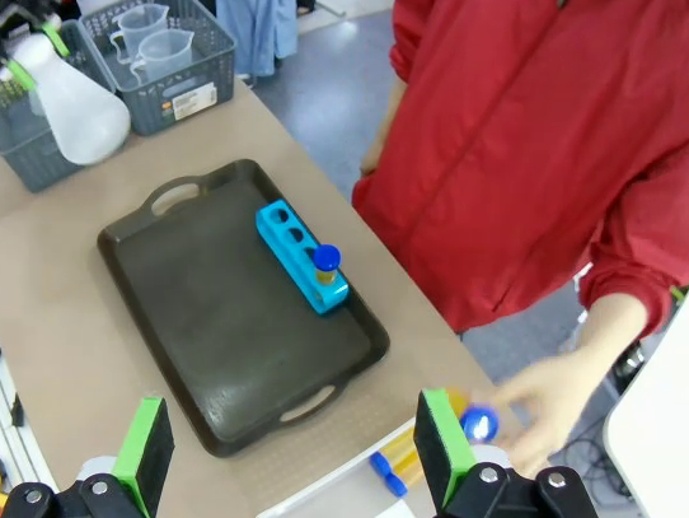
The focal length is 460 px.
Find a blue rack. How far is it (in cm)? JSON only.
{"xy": [281, 229], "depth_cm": 64.4}
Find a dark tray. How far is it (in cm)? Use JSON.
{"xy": [242, 350], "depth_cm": 62.5}
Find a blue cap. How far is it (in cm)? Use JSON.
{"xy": [327, 257], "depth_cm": 56.1}
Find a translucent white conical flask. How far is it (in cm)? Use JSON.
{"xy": [89, 119], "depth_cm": 40.2}
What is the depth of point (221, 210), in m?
0.72
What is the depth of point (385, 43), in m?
2.32
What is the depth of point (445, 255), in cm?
64.5
